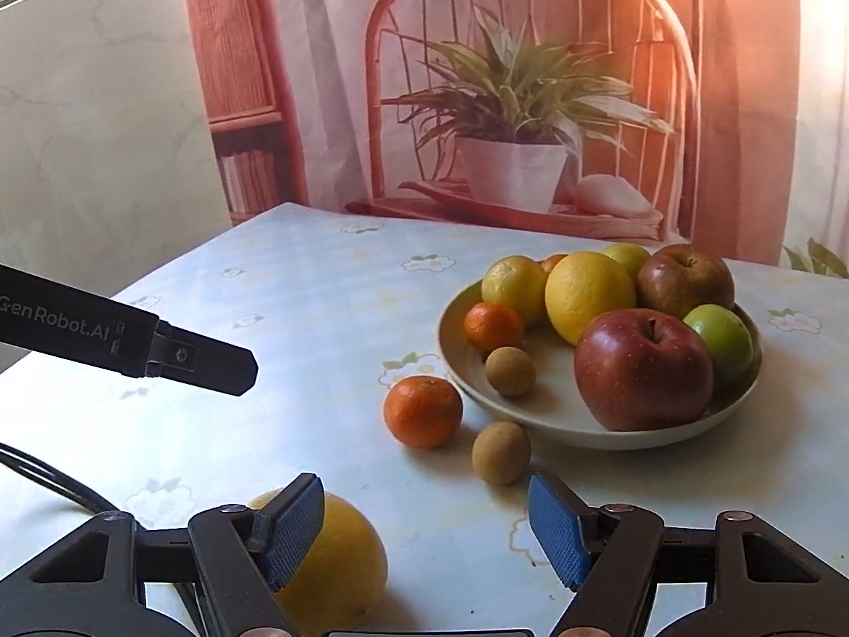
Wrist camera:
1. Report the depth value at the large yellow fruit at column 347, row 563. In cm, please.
I'd say 16.9 cm.
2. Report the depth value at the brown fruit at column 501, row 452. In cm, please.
I'd say 23.7 cm.
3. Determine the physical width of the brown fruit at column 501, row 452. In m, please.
Approximately 0.027 m.
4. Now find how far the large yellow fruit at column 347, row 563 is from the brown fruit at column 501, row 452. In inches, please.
That's roughly 3.7 in.
